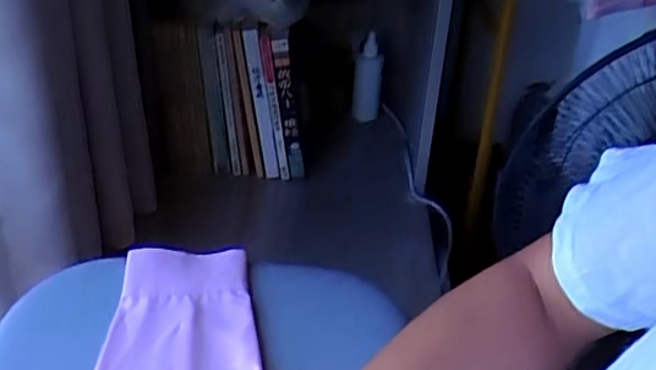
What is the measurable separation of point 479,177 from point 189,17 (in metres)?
0.511

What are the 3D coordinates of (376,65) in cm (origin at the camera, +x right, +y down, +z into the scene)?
(8.5, -21.1, 124.2)

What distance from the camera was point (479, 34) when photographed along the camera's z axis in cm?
113.4

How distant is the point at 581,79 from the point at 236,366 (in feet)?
1.428

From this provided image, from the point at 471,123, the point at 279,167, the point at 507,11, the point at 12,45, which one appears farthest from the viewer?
the point at 471,123

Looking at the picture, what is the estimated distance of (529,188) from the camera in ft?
2.669

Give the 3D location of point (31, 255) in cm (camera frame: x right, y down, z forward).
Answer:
(-34.0, 8.1, 80.5)

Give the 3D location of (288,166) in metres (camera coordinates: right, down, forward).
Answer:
(-0.062, -0.030, 1.104)

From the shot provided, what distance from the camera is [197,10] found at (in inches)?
37.50

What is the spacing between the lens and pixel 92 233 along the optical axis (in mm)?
903

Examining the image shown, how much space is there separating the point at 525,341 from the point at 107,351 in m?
0.342

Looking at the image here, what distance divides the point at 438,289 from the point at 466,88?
13.44 inches

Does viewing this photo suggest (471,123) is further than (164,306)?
Yes

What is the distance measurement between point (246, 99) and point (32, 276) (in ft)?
1.394

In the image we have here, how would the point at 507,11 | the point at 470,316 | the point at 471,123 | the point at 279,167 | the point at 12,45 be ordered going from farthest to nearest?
the point at 471,123 → the point at 279,167 → the point at 507,11 → the point at 12,45 → the point at 470,316

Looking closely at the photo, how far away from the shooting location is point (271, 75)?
3.321 ft

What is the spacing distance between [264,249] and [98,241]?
28.3cm

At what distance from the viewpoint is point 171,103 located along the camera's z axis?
1045mm

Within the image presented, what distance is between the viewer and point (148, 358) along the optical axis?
0.554 metres

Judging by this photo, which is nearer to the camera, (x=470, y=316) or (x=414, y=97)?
(x=470, y=316)

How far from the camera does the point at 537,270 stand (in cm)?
39.0

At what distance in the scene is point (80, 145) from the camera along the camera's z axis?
0.867m

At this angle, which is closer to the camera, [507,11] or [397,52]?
[507,11]
